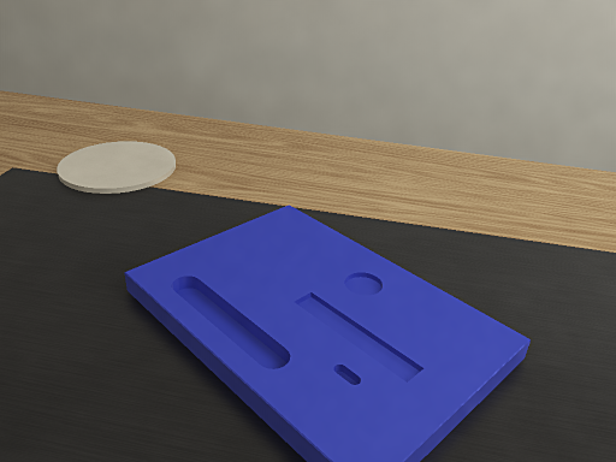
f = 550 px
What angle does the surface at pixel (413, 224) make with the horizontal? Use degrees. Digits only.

4

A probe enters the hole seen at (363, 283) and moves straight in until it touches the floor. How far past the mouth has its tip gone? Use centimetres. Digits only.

0.3

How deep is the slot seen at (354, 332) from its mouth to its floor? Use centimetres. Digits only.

0.3

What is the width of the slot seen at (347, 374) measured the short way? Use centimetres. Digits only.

0.6

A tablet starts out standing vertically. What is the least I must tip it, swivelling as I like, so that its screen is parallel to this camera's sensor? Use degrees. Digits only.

31

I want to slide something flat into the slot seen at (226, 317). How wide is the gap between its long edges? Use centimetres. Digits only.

1.5

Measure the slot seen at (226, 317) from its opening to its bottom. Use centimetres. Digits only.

0.8

